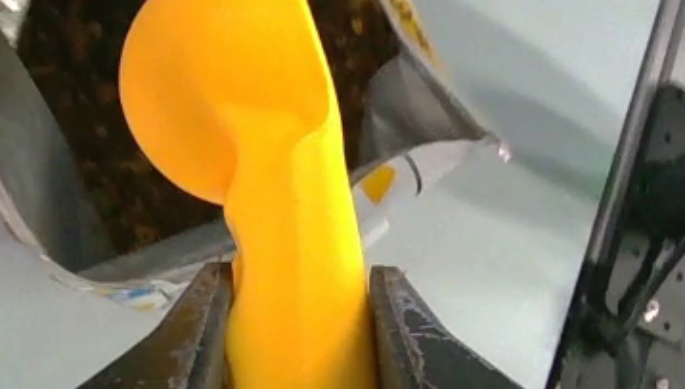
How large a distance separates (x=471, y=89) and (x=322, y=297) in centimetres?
50.5

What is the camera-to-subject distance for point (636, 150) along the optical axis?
64.3 cm

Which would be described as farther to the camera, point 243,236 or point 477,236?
point 477,236

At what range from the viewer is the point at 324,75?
0.162m

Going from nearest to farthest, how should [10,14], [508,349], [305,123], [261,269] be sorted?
[261,269]
[305,123]
[10,14]
[508,349]

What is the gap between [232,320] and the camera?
12.4 cm

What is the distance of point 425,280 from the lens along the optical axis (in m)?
0.564

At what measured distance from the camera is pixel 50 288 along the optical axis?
48.7cm

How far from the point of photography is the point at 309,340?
11.7cm

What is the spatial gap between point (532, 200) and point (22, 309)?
35.7 centimetres

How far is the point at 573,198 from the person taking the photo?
617 millimetres

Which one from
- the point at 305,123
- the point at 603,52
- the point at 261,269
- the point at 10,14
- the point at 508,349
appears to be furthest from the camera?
the point at 603,52

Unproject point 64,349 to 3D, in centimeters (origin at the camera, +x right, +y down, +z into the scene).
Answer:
(-16.4, 9.1, 48.2)

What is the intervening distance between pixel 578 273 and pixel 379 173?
0.354 metres

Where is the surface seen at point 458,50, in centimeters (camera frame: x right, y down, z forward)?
(8.6, -10.7, 61.5)

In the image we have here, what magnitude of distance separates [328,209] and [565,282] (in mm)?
492

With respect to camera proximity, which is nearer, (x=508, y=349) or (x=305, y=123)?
(x=305, y=123)

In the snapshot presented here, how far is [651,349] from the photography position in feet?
1.979

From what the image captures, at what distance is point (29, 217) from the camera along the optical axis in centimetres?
24.5

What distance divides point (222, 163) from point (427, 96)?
142 millimetres

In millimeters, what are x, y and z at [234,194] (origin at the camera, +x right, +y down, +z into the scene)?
(-19, 0, 145)

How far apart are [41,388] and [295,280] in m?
0.398
